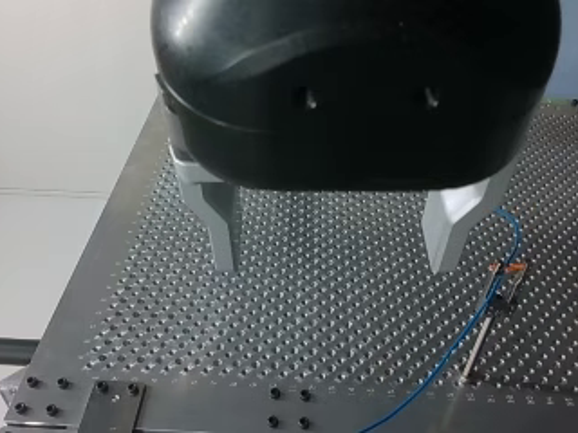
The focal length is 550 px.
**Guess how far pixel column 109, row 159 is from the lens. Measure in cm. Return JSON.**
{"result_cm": 171.7}

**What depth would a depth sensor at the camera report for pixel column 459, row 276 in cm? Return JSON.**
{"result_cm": 67.9}

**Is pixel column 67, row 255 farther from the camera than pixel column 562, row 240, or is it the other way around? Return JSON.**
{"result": "pixel column 67, row 255"}

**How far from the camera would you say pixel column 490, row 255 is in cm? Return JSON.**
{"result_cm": 71.2}

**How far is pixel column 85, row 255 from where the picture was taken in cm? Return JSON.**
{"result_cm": 69.2}

